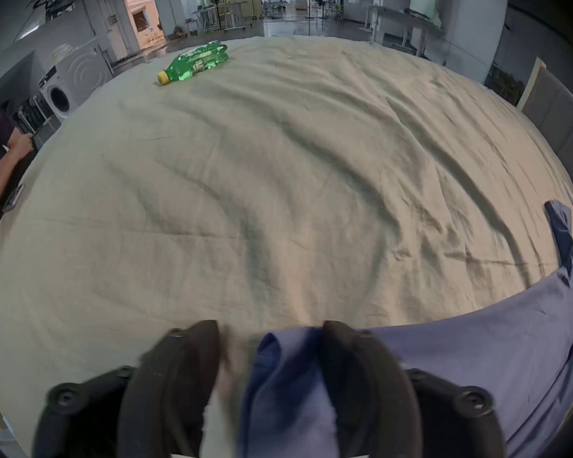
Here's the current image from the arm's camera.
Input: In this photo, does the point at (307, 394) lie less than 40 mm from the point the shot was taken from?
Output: no
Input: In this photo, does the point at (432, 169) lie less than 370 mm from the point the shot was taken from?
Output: yes
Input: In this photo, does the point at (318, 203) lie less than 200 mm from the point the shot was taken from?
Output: yes
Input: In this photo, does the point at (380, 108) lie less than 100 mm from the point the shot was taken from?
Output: no
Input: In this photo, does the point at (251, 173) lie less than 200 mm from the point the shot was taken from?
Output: yes
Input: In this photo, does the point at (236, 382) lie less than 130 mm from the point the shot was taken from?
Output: yes
